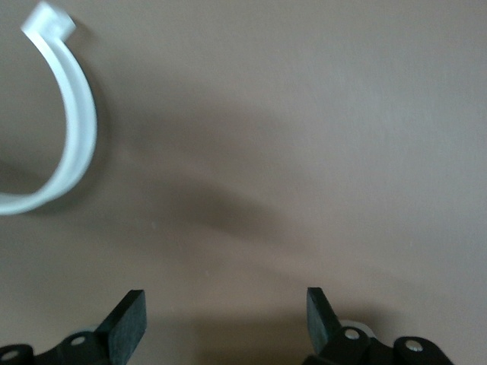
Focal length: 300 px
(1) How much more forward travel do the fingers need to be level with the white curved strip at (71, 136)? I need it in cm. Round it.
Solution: 6 cm.
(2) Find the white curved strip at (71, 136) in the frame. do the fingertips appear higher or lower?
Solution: Lower.
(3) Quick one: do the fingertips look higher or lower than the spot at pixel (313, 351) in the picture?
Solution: Higher.
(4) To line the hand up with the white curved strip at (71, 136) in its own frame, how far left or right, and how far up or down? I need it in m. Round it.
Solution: Left 0.12 m, up 0.09 m.
